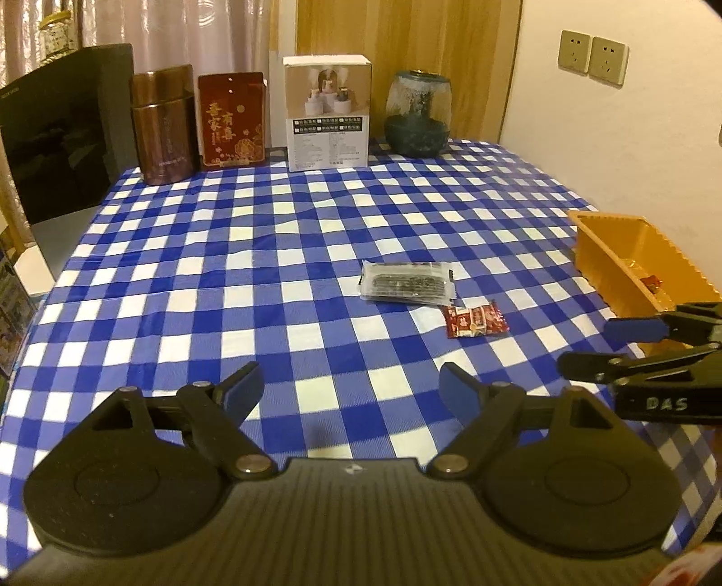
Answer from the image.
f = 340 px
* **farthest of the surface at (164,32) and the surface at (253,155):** The surface at (164,32)
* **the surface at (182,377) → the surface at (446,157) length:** 23.6 in
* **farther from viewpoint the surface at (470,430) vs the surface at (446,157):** The surface at (446,157)
